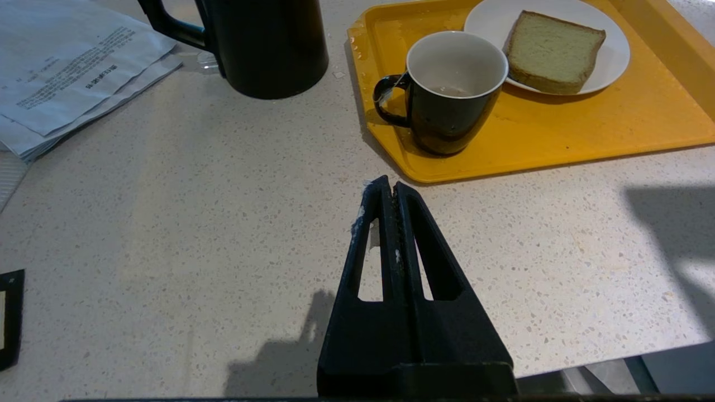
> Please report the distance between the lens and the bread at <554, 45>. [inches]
About 17.6 in.
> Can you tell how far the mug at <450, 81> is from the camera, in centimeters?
About 38.3 cm.
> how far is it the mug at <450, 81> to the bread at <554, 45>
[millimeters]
About 174 mm.
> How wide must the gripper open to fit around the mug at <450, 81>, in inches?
About 3.6 in.
